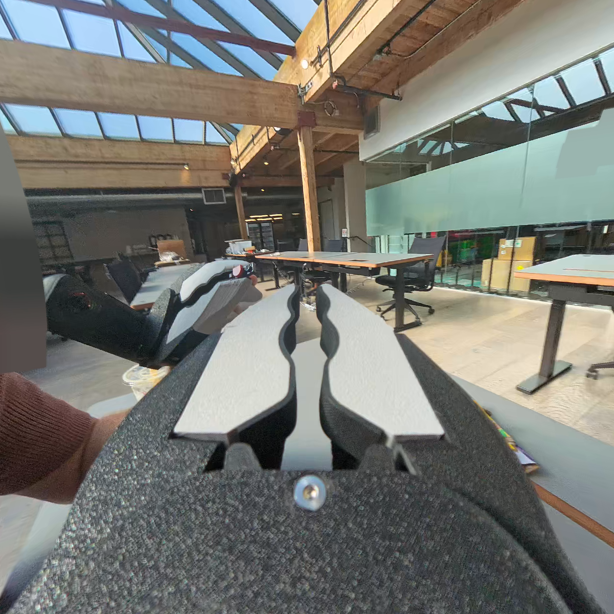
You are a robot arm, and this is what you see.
1. The surface at (127, 575) to the surface at (413, 283), how far? Measure in meters.
3.16 meters
2. At what distance from the camera does the surface at (513, 220) appear? Measure in meters.
3.34 meters
3. For this image, determine the depth of the surface at (325, 290). Measure in meters.
0.12 meters
4. Measure how far the surface at (127, 46) and the surface at (13, 61) are from each other. Measure in meters.
2.49 meters
5. For this image, is the camera closer to the surface at (98, 8) or not, when compared with the surface at (127, 575)? (yes/no)
no
6. Out of the surface at (413, 283) and the surface at (127, 46), which is closer in?
the surface at (413, 283)
